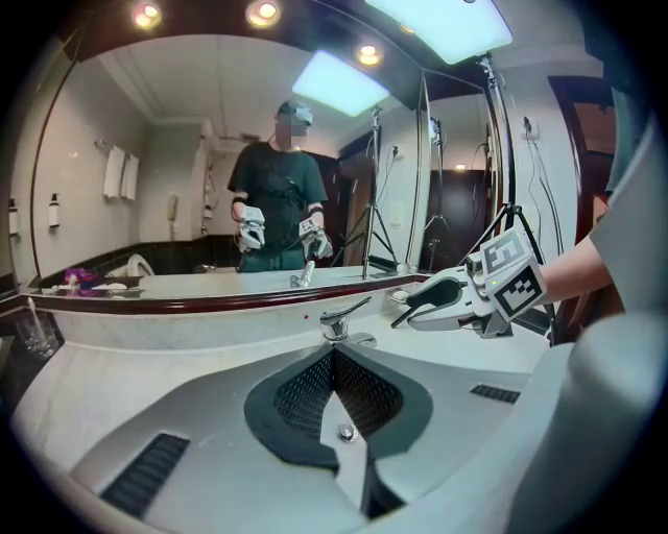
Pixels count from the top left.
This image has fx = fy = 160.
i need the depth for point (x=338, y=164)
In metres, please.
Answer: 1.817 m.
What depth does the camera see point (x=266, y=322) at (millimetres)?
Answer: 338 mm.
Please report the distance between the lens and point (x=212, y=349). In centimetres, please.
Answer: 28.0 cm.
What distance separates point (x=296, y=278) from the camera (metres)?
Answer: 0.563 m.
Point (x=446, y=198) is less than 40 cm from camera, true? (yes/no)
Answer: No.
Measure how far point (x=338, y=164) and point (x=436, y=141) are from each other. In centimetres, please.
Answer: 137.5 cm.
